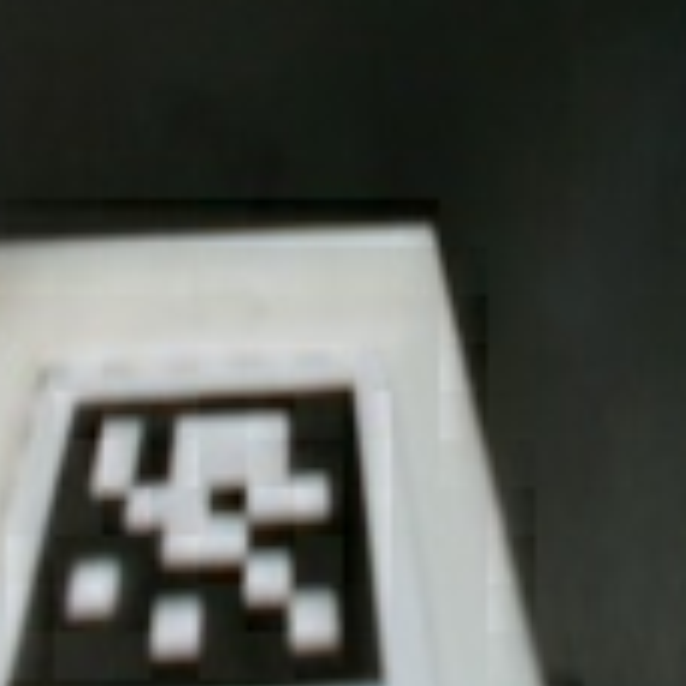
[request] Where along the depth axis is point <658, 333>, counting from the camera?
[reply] Around 4.2 inches
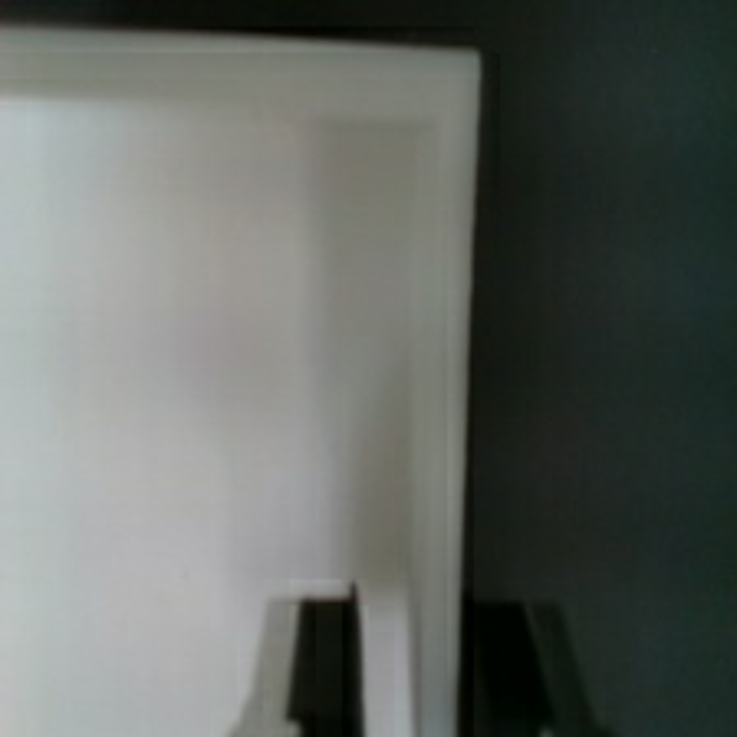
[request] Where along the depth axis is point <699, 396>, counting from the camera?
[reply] Around 7.6 inches
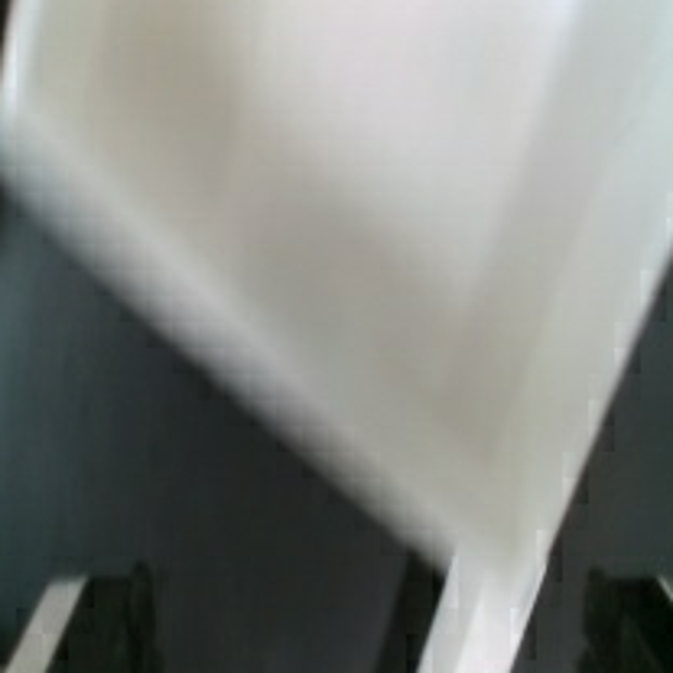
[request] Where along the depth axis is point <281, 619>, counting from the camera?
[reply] Around 9.6 inches
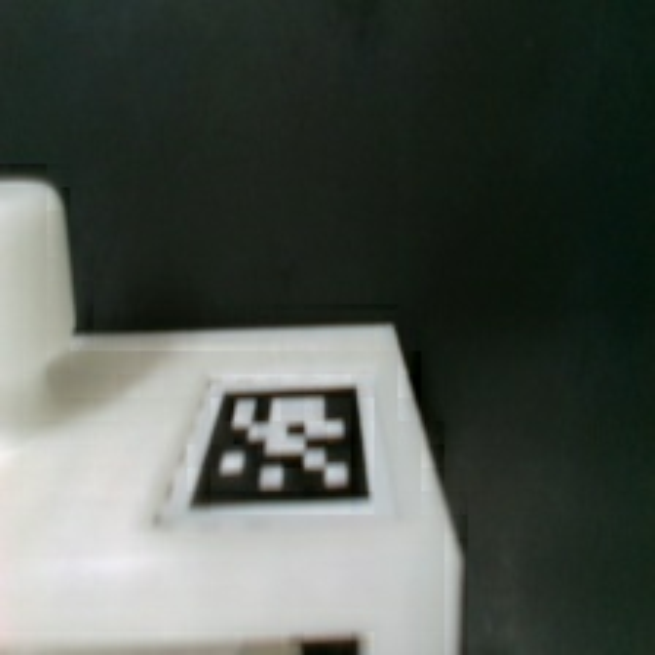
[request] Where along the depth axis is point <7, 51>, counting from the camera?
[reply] Around 3.3 inches
